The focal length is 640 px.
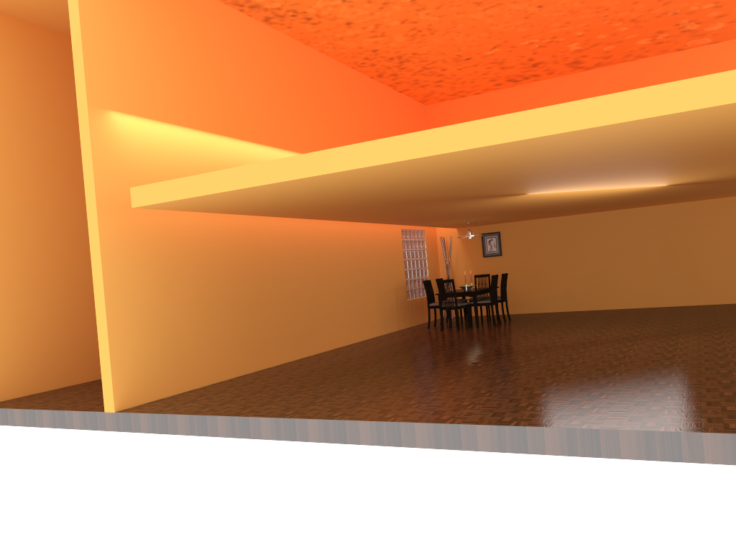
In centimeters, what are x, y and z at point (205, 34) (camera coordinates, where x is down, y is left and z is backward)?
(-262, 176, -690)

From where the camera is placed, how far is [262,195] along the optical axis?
520cm

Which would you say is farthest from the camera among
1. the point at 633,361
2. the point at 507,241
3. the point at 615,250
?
the point at 507,241

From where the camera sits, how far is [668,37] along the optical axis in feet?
31.9

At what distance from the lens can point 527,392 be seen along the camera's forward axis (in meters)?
4.82

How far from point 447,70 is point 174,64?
530 centimetres

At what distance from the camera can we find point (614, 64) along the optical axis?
10895 millimetres

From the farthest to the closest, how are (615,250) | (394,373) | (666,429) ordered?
(615,250), (394,373), (666,429)

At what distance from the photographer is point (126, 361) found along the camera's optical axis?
5645 millimetres

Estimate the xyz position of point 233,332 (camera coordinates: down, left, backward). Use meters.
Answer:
(0.61, 1.47, -6.94)

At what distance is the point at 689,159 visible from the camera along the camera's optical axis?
17.5 ft

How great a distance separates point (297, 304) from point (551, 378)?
372 centimetres

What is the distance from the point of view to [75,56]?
217 inches

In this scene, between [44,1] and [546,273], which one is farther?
[546,273]

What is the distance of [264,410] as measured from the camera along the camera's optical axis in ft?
16.5

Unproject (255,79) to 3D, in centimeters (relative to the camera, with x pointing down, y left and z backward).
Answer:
(-236, 135, -765)

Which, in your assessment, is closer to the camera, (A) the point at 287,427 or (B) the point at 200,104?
(A) the point at 287,427

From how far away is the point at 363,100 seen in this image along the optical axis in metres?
10.2

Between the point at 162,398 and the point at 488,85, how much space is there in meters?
8.26

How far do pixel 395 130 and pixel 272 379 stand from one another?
6046mm

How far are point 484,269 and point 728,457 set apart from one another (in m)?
8.87

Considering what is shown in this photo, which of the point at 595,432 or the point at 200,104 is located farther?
the point at 200,104

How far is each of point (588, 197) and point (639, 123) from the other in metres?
4.58
